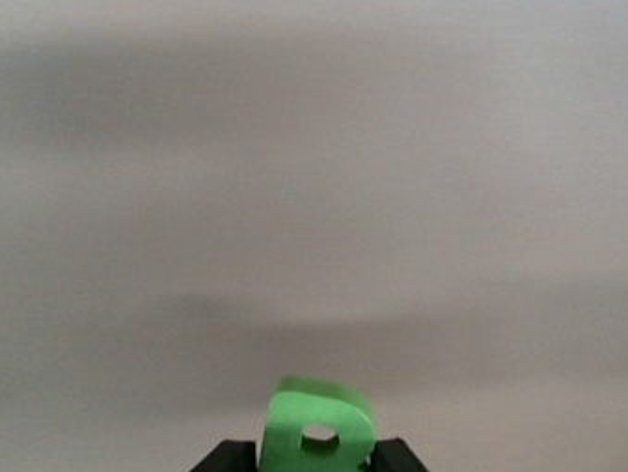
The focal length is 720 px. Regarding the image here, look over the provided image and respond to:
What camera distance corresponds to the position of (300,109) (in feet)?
0.68

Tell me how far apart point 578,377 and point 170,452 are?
13.6 cm

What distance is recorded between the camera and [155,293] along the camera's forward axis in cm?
22.7

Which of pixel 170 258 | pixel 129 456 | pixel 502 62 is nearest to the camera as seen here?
pixel 502 62

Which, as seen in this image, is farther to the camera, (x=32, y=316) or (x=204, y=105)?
(x=32, y=316)

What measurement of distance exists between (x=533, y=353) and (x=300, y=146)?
99 millimetres

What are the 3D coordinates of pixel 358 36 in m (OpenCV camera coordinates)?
(0.013, -0.056, 0.199)

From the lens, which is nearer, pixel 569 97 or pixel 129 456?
pixel 569 97

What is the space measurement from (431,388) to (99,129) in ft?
0.42

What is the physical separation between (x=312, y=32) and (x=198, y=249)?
0.07 m

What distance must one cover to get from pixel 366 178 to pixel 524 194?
47 mm

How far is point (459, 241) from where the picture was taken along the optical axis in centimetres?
21.6

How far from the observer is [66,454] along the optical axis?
0.25m

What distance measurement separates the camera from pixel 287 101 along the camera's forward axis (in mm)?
205

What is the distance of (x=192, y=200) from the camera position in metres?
0.22

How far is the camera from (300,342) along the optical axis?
229 millimetres

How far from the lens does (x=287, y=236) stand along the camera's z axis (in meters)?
0.22

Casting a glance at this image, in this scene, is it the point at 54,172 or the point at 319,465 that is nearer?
the point at 319,465

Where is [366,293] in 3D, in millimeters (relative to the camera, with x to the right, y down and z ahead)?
(16, 18, 223)

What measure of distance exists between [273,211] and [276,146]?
20 mm

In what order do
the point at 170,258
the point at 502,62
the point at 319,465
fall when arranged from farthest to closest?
1. the point at 170,258
2. the point at 502,62
3. the point at 319,465

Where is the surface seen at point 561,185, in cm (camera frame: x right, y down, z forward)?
(7.3, -1.5, 20.9)

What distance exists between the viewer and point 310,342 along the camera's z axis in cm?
22.9
